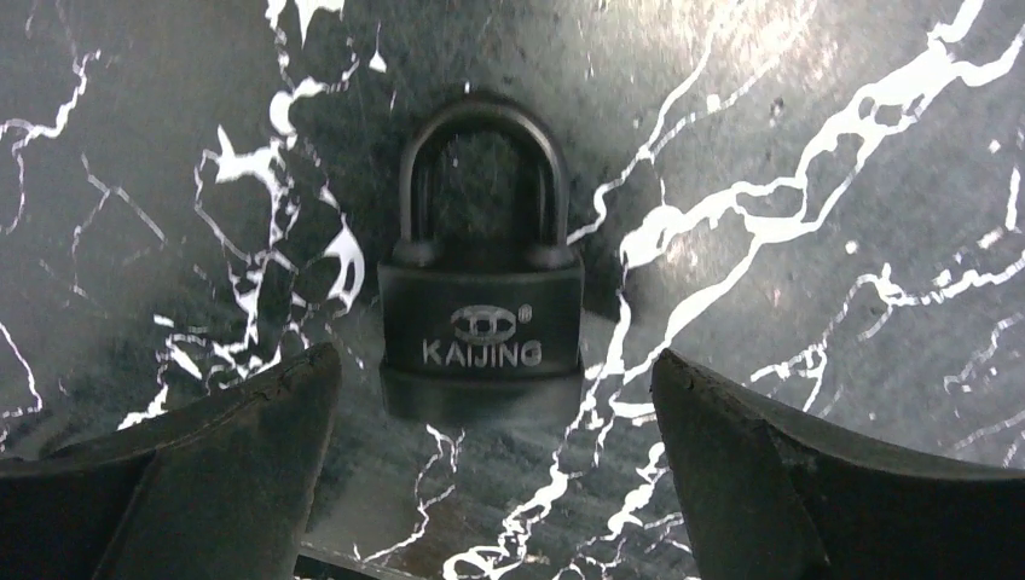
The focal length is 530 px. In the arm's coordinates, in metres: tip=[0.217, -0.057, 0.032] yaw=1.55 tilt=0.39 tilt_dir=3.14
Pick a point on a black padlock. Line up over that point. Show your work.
Black padlock: pixel (481, 301)
Spot straight below the gripper: (494, 357)
Error right in the image ~ -0.002 m
Error up in the image ~ 0.023 m
Image right, in the arm's axes = (cos(yaw), sin(yaw)) = (cos(1.55), sin(1.55)) = (0.021, 1.000)
Image up, in the arm's axes = (-sin(yaw), cos(yaw)) = (-1.000, 0.021)
Move = error right * image right + error up * image up = -0.002 * (0.021, 1.000) + 0.023 * (-1.000, 0.021) = (-0.023, -0.002) m
New position = tip + move = (0.217, -0.057) + (-0.023, -0.002) = (0.194, -0.059) m
Length of the move = sqrt((-0.023)**2 + (-0.002)**2) = 0.023 m
Lined up before moving (within 0.02 m)? 0.023 >= 0.02, so no
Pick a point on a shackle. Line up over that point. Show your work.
Shackle: pixel (481, 114)
Spot straight below the gripper: (494, 357)
Error right in the image ~ -0.003 m
Error up in the image ~ 0.065 m
Image right, in the arm's axes = (cos(yaw), sin(yaw)) = (cos(1.55), sin(1.55)) = (0.021, 1.000)
Image up, in the arm's axes = (-sin(yaw), cos(yaw)) = (-1.000, 0.021)
Move = error right * image right + error up * image up = -0.003 * (0.021, 1.000) + 0.065 * (-1.000, 0.021) = (-0.065, -0.002) m
New position = tip + move = (0.217, -0.057) + (-0.065, -0.002) = (0.152, -0.059) m
Length of the move = sqrt((-0.065)**2 + (-0.002)**2) = 0.065 m
Lined up before moving (within 0.02 m)? 0.065 >= 0.02, so no
